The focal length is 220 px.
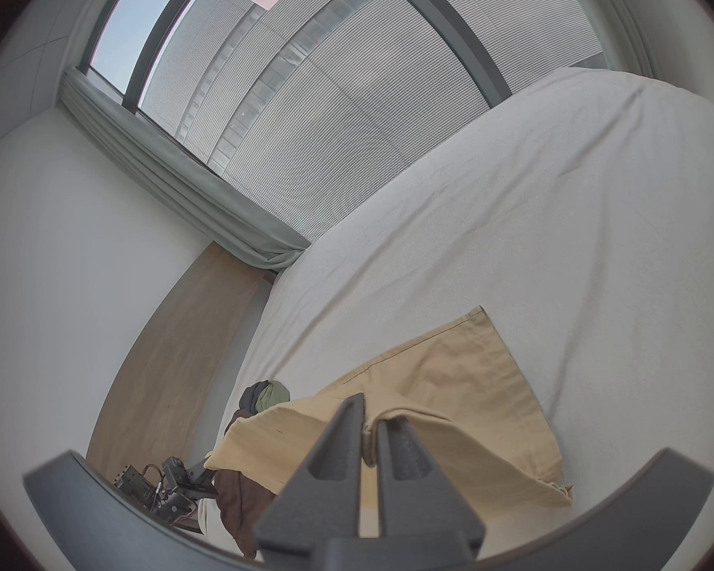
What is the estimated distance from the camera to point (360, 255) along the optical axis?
0.676 meters

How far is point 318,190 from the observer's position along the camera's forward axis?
1128 millimetres

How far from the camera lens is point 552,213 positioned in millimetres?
259

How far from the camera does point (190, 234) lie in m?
1.114

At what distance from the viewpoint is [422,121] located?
33.93 inches

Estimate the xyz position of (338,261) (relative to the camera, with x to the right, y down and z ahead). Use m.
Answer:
(-0.066, -0.087, 0.778)

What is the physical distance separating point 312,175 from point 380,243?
2.357 feet

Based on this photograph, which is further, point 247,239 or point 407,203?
point 247,239

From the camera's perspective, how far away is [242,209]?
1085mm

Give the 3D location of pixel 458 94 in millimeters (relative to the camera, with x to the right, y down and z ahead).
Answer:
(471, -904, 744)

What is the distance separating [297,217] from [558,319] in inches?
50.50

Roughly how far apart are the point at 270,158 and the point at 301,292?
767mm

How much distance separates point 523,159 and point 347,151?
2.776 ft

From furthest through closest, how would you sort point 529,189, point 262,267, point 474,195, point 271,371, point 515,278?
point 262,267
point 271,371
point 474,195
point 529,189
point 515,278

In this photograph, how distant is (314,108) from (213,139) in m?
0.615

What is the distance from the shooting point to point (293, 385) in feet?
1.720

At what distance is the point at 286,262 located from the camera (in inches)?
49.98

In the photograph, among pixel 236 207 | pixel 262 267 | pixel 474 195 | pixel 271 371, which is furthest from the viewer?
pixel 262 267

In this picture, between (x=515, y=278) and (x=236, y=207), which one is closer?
(x=515, y=278)

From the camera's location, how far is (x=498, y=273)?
0.950ft

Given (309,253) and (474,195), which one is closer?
(474,195)

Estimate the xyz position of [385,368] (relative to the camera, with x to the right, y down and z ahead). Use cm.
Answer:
(4.7, 13.8, 34.4)

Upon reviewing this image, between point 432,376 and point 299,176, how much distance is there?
1.156 metres
